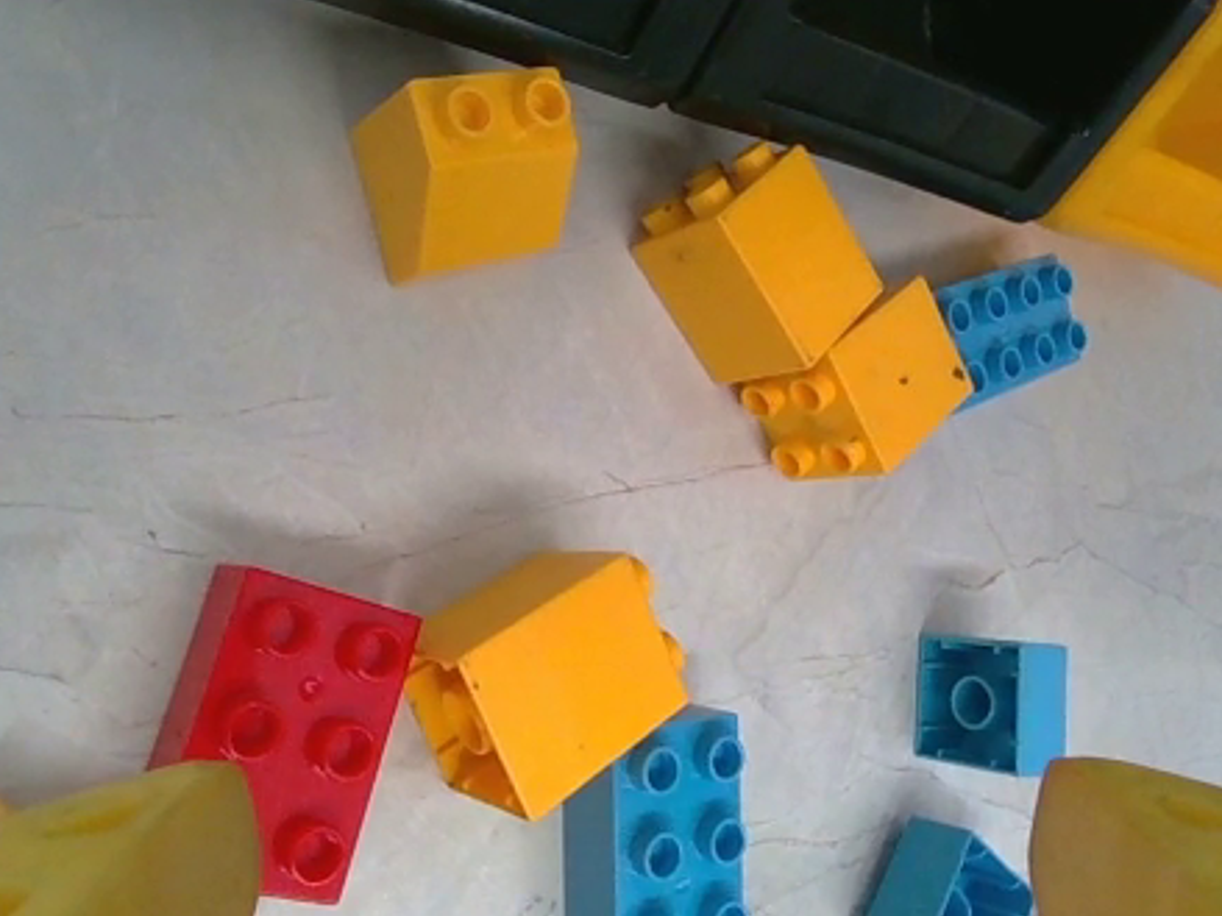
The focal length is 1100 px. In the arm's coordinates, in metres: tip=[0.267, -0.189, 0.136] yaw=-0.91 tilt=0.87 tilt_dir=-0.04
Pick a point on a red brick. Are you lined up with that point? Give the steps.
Red brick: at (288, 725)
Spot straight below the gripper: (261, 721)
Error right in the image ≈ 0.006 m
Error up in the image ≈ -0.001 m
Image right, in the arm's axes = (cos(yaw), sin(yaw)) = (cos(-0.91), sin(-0.91)) = (0.614, -0.790)
Image up, in the arm's axes = (-sin(yaw), cos(yaw)) = (0.790, 0.614)
Move = error right × image right + error up × image up = 0.006 × (0.614, -0.790) + (-0.001) × (0.790, 0.614) = (0.003, -0.005) m
New position = tip + move = (0.267, -0.189) + (0.003, -0.005) = (0.270, -0.194) m
Distance to move = √(0.003² + (-0.005)²) = 0.006 m
Lined up (within 0.02 m)? 0.006 < 0.02, so yes
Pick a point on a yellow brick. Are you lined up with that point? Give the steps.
Yellow brick: at (552, 683)
Spot straight below the gripper: (261, 721)
Error right in the image ≈ 0.047 m
Error up in the image ≈ 0.004 m
Image right, in the arm's axes = (cos(yaw), sin(yaw)) = (cos(-0.91), sin(-0.91)) = (0.614, -0.790)
Image up, in the arm's axes = (-sin(yaw), cos(yaw)) = (0.790, 0.614)
Move = error right × image right + error up × image up = 0.047 × (0.614, -0.790) + 0.004 × (0.790, 0.614) = (0.032, -0.035) m
New position = tip + move = (0.267, -0.189) + (0.032, -0.035) = (0.299, -0.224) m
Distance to move = √(0.032² + (-0.035)²) = 0.047 m
Lined up (within 0.02 m)? 0.047 ≥ 0.02, so no
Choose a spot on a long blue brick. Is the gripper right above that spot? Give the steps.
Long blue brick: at (655, 878)
Spot straight below the gripper: (261, 721)
Error right in the image ≈ 0.075 m
Error up in the image ≈ -0.033 m
Image right, in the arm's axes = (cos(yaw), sin(yaw)) = (cos(-0.91), sin(-0.91)) = (0.614, -0.790)
Image up, in the arm's axes = (-sin(yaw), cos(yaw)) = (0.790, 0.614)
Move = error right × image right + error up × image up = 0.075 × (0.614, -0.790) + (-0.033) × (0.790, 0.614) = (0.020, -0.080) m
New position = tip + move = (0.267, -0.189) + (0.020, -0.080) = (0.287, -0.269) m
Distance to move = √(0.020² + (-0.080)²) = 0.082 m
Lined up (within 0.02 m)? 0.082 ≥ 0.02, so no
